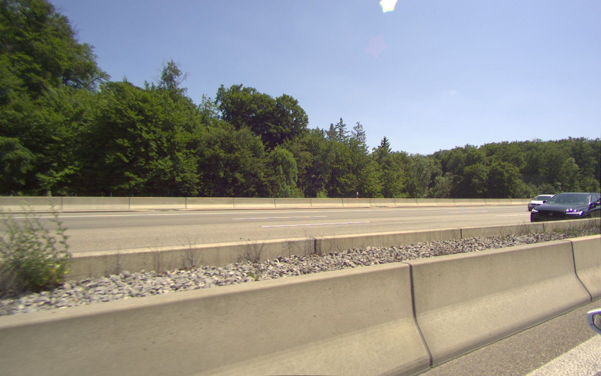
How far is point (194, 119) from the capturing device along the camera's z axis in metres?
40.1

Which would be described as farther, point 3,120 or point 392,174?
point 392,174

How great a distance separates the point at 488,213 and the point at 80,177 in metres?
39.8

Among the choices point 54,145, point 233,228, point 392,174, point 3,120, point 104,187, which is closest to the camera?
point 233,228

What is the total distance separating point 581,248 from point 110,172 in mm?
39476

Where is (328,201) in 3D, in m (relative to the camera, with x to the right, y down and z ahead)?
(2.41, 0.98, 28.42)

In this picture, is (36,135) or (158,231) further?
(36,135)

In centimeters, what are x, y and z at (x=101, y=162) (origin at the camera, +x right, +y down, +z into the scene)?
(-2358, -309, 3607)

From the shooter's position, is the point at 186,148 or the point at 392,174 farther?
the point at 392,174

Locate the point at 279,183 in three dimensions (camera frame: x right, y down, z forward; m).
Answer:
(-3.30, -0.98, 44.06)

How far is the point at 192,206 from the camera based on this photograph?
2159 cm

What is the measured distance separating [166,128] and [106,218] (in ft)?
85.7

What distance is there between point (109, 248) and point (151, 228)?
368 centimetres

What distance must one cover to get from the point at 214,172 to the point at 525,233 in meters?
35.8

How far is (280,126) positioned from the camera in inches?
2690

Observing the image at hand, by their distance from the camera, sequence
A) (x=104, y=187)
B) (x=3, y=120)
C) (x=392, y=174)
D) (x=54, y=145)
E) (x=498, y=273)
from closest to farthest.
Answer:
1. (x=498, y=273)
2. (x=3, y=120)
3. (x=54, y=145)
4. (x=104, y=187)
5. (x=392, y=174)

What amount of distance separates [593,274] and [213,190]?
1503 inches

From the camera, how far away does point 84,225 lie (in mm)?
11473

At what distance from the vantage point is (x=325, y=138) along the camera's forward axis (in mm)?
69092

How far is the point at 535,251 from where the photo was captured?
4.14 m

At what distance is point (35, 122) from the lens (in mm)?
32287

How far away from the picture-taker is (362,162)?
233 ft

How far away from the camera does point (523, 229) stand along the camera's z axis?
24.3ft
